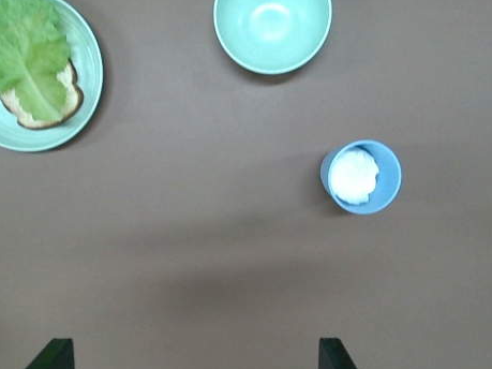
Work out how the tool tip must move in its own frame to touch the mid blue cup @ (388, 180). Right 0.198 meters; up 0.046 meters; forward 0.317 meters.
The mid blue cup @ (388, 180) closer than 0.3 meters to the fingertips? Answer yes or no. No.
